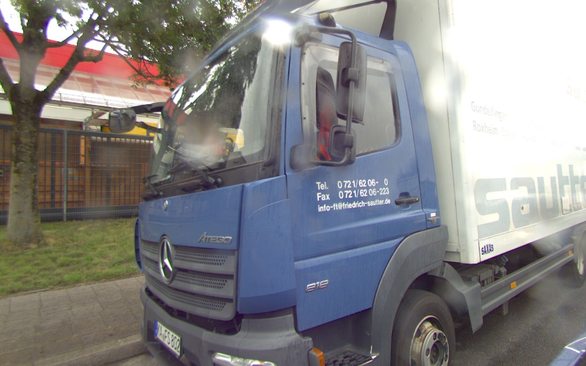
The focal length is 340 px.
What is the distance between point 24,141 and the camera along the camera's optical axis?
6.47 meters

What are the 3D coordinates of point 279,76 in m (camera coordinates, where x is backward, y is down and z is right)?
(-1.77, -0.53, -0.07)

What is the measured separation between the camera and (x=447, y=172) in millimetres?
2638

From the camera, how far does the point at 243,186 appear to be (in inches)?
68.0

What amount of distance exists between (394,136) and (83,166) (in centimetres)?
986

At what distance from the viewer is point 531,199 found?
325 centimetres

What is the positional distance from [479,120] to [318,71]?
1.71 metres

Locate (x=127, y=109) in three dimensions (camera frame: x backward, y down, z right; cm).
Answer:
(-294, -60, -141)

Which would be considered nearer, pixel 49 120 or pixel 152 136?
pixel 152 136

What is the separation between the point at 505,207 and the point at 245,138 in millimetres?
2729

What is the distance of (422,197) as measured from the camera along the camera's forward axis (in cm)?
238

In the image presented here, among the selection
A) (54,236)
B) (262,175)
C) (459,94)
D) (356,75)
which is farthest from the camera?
(54,236)

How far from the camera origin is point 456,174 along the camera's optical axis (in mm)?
2585

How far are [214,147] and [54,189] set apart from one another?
9928 millimetres

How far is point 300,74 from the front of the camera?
1998 mm

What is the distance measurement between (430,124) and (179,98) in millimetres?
2072

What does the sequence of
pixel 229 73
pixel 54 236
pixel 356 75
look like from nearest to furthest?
pixel 356 75, pixel 229 73, pixel 54 236

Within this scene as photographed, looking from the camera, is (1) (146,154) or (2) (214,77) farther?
(1) (146,154)

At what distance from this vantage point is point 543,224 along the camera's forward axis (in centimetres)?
342

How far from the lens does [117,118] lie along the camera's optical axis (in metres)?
3.00

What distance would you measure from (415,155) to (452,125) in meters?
0.48

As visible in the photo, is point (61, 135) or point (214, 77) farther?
point (61, 135)

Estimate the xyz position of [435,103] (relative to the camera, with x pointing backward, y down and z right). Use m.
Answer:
(-2.70, -0.62, 1.14)
